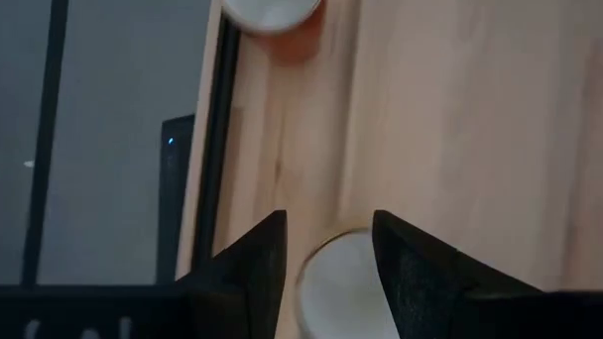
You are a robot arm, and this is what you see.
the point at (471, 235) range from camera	12.1 inches
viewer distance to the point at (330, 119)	13.8 inches
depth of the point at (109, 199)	46.6 inches
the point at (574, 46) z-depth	13.2 inches
